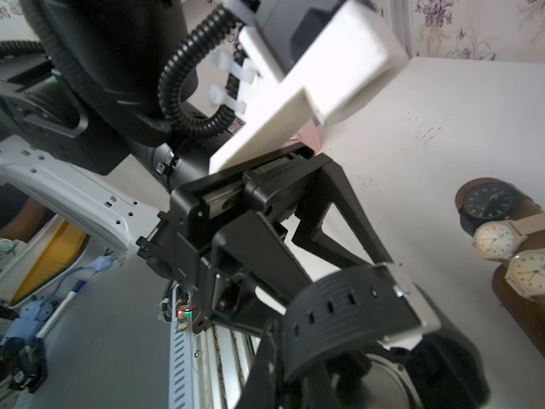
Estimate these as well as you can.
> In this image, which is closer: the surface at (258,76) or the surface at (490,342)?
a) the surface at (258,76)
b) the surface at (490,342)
a
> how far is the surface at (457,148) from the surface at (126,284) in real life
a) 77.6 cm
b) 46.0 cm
a
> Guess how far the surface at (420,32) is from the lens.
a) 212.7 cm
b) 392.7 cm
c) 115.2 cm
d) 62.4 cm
d
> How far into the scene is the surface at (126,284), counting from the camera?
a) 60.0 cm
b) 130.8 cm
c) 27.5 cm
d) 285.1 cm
a
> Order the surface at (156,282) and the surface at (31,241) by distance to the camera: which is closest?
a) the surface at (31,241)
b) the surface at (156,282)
b
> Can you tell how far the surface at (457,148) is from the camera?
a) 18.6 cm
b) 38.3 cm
b
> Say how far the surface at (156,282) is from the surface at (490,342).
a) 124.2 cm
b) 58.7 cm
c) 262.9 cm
b
